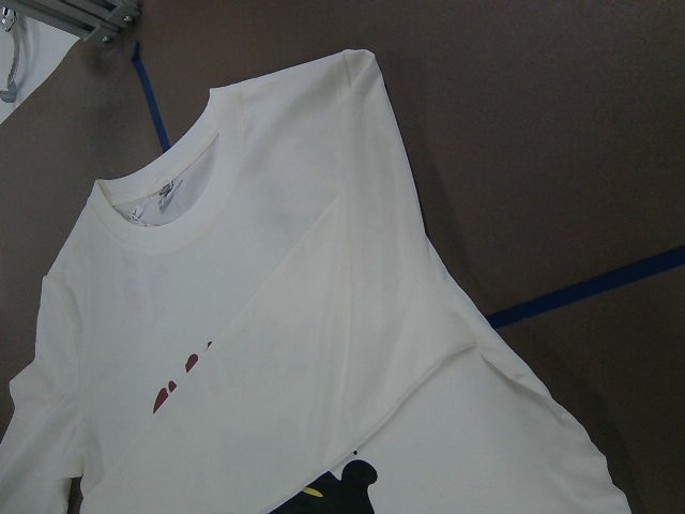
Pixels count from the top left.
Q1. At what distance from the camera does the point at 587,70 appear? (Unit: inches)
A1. 11.7 inches.

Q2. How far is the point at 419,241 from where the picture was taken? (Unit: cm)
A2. 34.4 centimetres.

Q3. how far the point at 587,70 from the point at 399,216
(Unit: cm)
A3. 14.6 centimetres.

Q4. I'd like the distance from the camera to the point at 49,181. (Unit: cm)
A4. 53.7 centimetres.

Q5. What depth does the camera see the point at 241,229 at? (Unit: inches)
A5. 16.4 inches.

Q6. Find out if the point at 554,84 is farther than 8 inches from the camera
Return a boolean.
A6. True

